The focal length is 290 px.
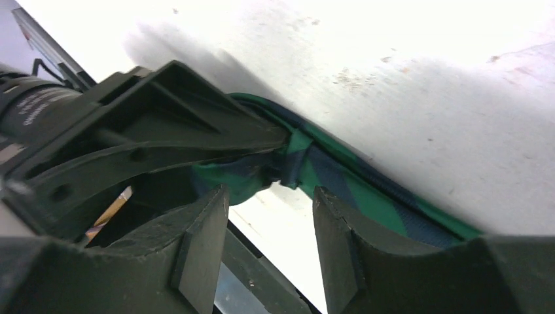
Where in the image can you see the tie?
[366, 193]

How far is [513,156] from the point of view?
0.102 m

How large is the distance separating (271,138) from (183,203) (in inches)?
2.73

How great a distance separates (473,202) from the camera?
0.121 meters

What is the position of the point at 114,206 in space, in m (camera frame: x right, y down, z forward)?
(-0.105, 0.032, 0.183)

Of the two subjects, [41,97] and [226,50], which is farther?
[226,50]

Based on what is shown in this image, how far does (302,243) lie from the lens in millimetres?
249

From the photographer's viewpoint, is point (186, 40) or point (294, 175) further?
point (186, 40)

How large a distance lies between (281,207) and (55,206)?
0.531 feet

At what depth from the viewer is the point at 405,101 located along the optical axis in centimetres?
11.9

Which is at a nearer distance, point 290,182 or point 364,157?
point 364,157

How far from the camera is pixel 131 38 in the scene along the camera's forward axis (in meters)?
0.268

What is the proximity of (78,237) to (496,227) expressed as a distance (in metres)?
0.206

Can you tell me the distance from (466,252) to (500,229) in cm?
11.1

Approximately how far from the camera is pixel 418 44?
0.104 meters

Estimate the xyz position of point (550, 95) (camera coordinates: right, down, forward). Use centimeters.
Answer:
(8.5, -1.9, 8.7)

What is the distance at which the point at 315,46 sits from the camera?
13.5cm

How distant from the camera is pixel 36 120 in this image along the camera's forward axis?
13.6cm
